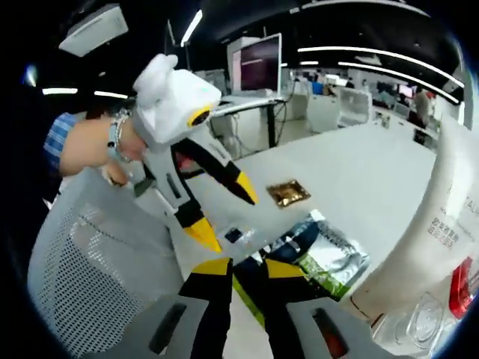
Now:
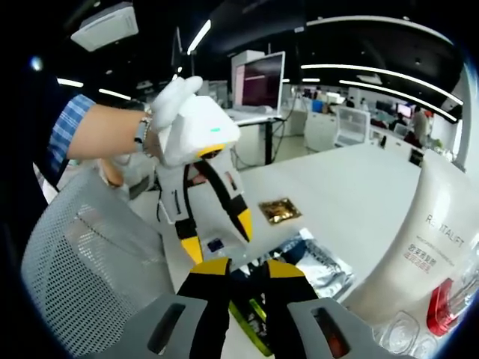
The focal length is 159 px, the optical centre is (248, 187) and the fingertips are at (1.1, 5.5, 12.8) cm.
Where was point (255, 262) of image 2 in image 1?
[267, 249]
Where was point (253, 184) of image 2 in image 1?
[259, 168]
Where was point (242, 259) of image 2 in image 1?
[253, 245]
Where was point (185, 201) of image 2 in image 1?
[183, 184]
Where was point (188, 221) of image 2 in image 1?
[192, 204]
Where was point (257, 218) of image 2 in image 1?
[266, 201]
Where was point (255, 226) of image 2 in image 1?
[263, 210]
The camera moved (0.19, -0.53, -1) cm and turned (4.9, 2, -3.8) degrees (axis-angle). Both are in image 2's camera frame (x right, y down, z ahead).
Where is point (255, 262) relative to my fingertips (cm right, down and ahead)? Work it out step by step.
In image 1: (267, 249)
Lens distortion: small
Corrected for the turn = (267, 249) rotated by (-4.9, -2, 3.8) degrees = (257, 266)
Shift in y = 266 - 262 = 4 px, too small to triangulate
Depth: about 19.7 cm
Right of the camera: about 0.9 cm
Down from the camera: about 10.2 cm
Offset = (right, down, depth) - fingertips = (0.9, 10.2, 19.7) - (1.1, 5.5, 12.8) = (-0.2, 4.7, 6.9) cm
Is that point where the fingertips would close? no
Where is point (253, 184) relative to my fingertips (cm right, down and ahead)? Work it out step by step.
In image 1: (259, 168)
Lens distortion: small
Corrected for the turn = (259, 168) rotated by (-4.9, -2, 3.8) degrees = (254, 182)
Shift in y = 182 - 184 = -2 px, too small to triangulate
Depth: about 38.2 cm
Right of the camera = (x - centre x) * depth / focal length = (253 - 248) * 38.2 / 159 = 1.2 cm
Down from the camera = (y - centre y) * depth / focal length = (184 - 187) * 38.2 / 159 = -0.7 cm
Offset = (right, down, depth) - fingertips = (1.2, -0.7, 38.2) - (1.1, 5.5, 12.8) = (0.1, -6.2, 25.4) cm
Is that point where the fingertips would close? no
